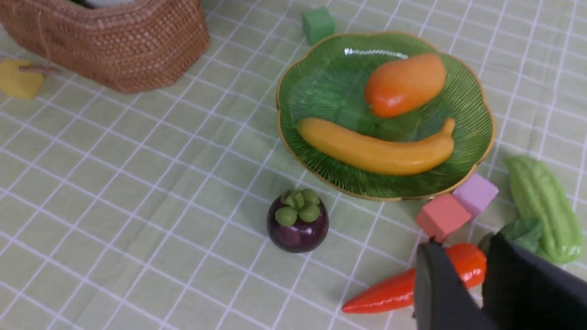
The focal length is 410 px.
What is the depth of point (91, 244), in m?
0.437
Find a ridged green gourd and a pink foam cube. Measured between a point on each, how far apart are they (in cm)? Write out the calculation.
Ridged green gourd: pixel (541, 200), depth: about 42.2 cm
Pink foam cube: pixel (475, 193), depth: about 43.3 cm
Difference in the image plane: about 6.2 cm
Depth difference = 43.3 - 42.2 = 1.1 cm
Straight-line distance = sqrt(difference in the image plane^2 + depth difference^2) = sqrt(6.2^2 + 1.1^2) = 6.3 cm
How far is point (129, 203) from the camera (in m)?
0.461
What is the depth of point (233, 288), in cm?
41.6
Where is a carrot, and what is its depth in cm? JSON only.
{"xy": [388, 296], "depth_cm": 38.4}
